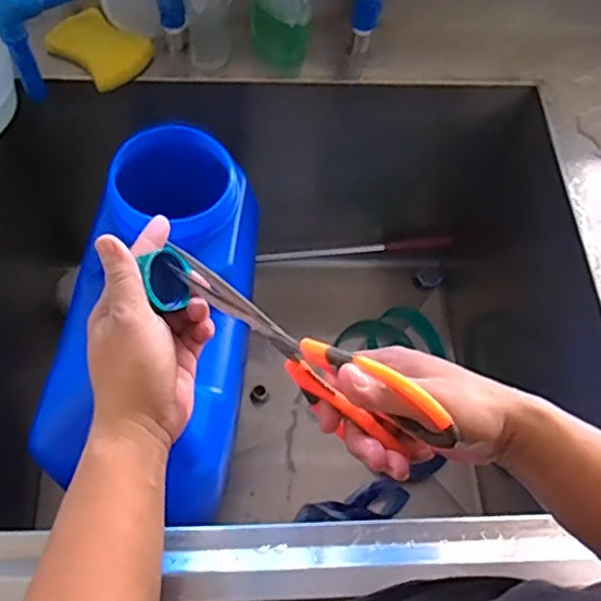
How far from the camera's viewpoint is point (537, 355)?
0.762 m

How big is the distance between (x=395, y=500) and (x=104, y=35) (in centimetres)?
66.9

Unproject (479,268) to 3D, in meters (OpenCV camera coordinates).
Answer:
(0.276, -0.048, 0.998)

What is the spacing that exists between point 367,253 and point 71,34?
519mm

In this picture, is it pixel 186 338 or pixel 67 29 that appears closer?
pixel 186 338

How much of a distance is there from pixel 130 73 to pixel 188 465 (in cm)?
41.6

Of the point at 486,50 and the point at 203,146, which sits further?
the point at 486,50

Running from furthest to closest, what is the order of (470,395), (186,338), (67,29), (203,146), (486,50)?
(486,50)
(67,29)
(203,146)
(186,338)
(470,395)

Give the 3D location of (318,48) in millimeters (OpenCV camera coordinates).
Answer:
(19, -279, 711)

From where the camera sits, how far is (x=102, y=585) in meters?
0.312

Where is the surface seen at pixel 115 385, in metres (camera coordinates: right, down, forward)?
(-0.108, 0.049, 0.363)

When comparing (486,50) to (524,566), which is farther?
(486,50)

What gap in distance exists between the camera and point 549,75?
0.736m

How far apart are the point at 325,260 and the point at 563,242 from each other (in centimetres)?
40.7

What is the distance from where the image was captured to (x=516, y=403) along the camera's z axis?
377 mm

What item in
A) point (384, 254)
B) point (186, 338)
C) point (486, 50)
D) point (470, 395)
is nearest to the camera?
point (470, 395)

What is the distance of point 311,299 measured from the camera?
107.6 cm

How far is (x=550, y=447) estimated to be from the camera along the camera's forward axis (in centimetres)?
37.4

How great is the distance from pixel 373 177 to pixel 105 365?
767 mm

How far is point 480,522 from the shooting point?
498 millimetres

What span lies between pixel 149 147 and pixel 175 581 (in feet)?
1.198

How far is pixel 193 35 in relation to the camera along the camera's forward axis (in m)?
0.656

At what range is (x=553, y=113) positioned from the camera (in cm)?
70.4
